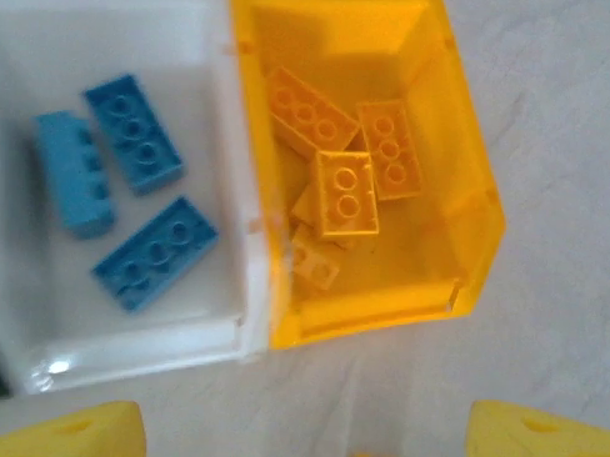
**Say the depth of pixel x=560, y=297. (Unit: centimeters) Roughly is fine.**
33cm or so.

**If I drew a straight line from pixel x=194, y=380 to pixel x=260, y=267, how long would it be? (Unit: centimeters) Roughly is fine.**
Best guess: 10cm.

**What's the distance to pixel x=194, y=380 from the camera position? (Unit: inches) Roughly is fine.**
The camera is 11in from pixel x=194, y=380.

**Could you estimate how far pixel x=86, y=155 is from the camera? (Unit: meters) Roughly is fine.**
About 0.26m from the camera.

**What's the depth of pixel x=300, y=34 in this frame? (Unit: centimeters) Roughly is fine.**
The depth is 28cm.

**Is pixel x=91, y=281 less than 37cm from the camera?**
yes

